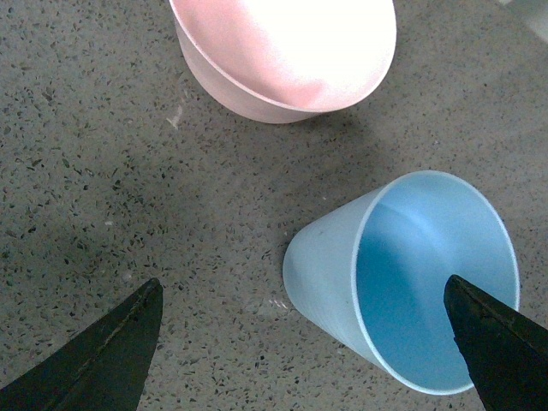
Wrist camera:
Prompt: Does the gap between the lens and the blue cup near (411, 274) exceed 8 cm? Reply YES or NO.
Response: YES.

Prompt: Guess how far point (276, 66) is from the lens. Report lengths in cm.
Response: Approximately 20.0 cm.

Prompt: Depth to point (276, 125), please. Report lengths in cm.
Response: Approximately 19.6 cm.

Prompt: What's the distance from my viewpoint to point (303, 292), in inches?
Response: Approximately 5.9 in.

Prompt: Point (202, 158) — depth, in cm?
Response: Approximately 17.6 cm.

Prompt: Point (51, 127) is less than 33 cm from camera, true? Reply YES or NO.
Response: YES.

